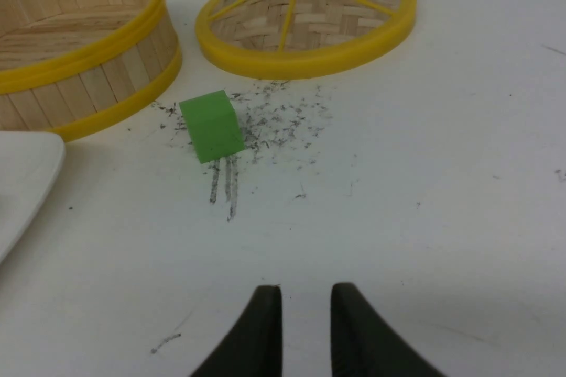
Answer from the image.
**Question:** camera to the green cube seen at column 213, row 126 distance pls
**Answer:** 13.2 inches

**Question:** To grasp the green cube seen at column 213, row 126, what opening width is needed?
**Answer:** 1.4 inches

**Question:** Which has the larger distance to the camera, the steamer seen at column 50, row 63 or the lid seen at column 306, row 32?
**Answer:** The lid

